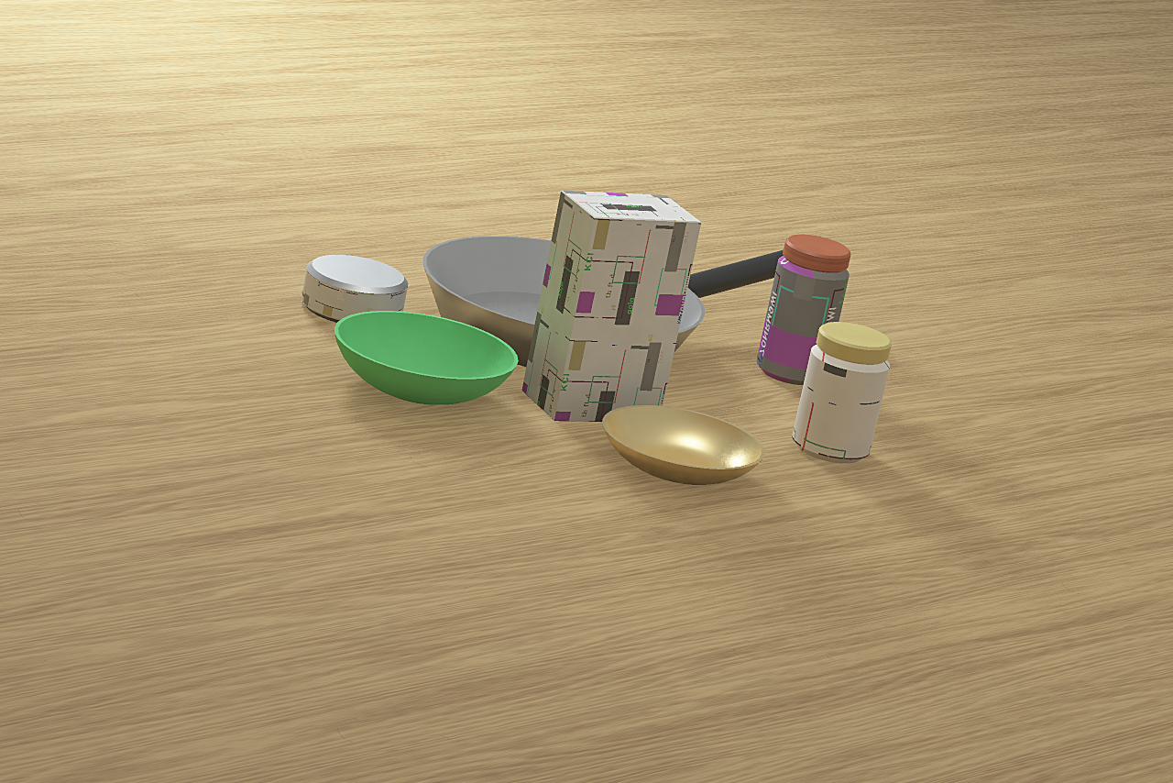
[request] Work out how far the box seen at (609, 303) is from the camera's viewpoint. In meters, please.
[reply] 2.92 metres
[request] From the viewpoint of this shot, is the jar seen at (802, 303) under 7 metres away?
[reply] yes
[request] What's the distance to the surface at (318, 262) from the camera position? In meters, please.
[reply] 3.09 metres
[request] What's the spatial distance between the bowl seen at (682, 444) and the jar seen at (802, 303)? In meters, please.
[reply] 0.24 metres
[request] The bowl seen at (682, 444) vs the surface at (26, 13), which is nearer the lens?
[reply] the bowl seen at (682, 444)
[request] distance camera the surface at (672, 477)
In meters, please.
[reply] 2.83 metres
